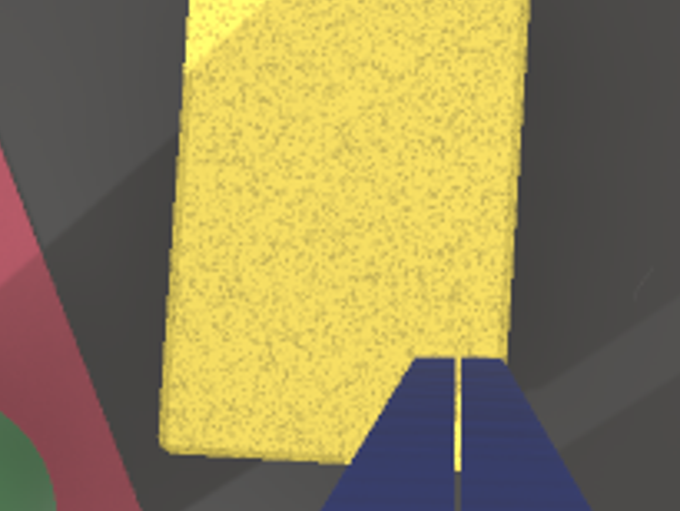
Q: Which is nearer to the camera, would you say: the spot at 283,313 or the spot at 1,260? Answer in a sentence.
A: The spot at 283,313 is closer to the camera.
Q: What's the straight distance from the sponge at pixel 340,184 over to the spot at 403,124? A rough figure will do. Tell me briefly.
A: Close to 16 millimeters.
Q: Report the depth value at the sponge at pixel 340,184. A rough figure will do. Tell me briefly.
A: Approximately 195 millimeters.
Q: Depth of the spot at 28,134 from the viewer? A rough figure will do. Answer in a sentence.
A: I'd estimate 227 millimeters.
